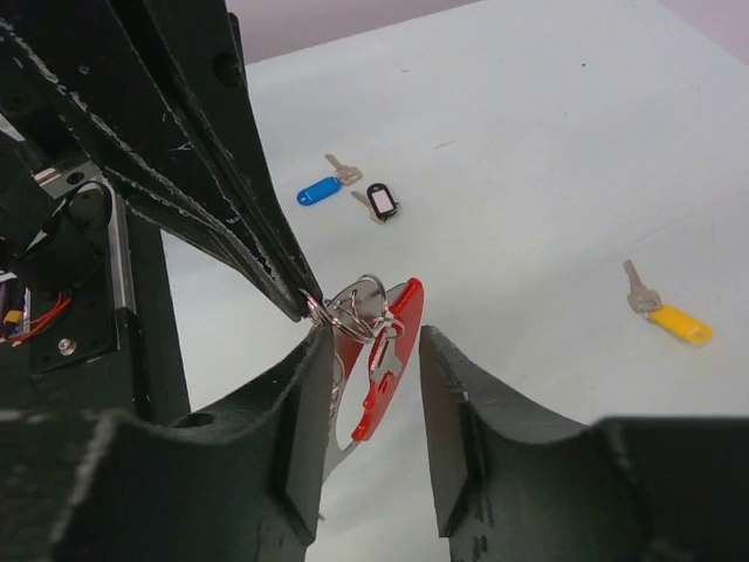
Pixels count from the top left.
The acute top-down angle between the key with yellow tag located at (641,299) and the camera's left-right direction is 62 deg.
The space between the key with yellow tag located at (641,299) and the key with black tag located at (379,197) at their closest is 21.1cm.
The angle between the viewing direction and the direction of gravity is 31 deg.
